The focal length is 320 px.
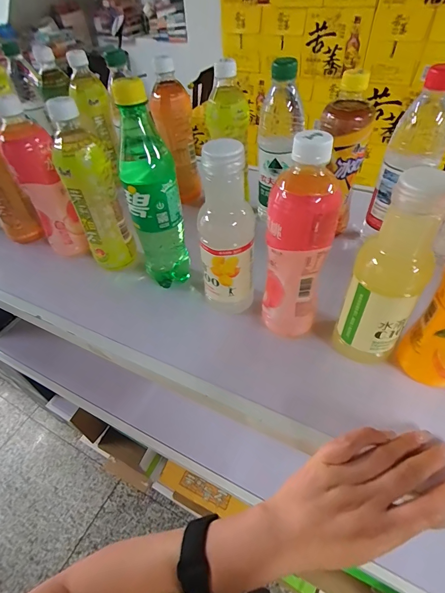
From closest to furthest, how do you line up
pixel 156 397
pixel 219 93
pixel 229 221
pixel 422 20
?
1. pixel 229 221
2. pixel 219 93
3. pixel 156 397
4. pixel 422 20

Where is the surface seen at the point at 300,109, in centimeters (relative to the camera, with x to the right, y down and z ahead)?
(10.6, -25.5, 44.3)

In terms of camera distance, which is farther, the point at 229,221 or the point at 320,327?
the point at 320,327

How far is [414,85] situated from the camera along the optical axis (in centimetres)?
143.7

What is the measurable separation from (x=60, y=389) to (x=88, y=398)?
6.6 centimetres

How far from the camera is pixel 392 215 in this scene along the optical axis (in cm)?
25.7

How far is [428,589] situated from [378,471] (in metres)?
0.45

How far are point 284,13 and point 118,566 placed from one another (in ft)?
6.57

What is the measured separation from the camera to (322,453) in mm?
286

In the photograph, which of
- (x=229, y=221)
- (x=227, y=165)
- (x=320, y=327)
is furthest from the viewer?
(x=320, y=327)

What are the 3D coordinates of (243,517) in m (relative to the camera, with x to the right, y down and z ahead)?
(0.020, 0.213, 0.313)

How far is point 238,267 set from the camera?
0.37 metres

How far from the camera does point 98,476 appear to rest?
1.35 m

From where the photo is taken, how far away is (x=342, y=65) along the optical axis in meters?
1.51

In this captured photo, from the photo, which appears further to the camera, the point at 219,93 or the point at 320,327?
the point at 219,93

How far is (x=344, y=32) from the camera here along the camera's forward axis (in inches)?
55.90

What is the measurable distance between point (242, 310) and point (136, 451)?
791mm

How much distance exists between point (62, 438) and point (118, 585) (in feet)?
4.42

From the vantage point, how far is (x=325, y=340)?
39.1 centimetres

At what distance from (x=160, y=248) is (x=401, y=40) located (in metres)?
1.62

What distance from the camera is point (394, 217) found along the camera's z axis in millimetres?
257

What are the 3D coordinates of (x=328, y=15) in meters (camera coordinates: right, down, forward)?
(0.456, -1.209, 1.394)
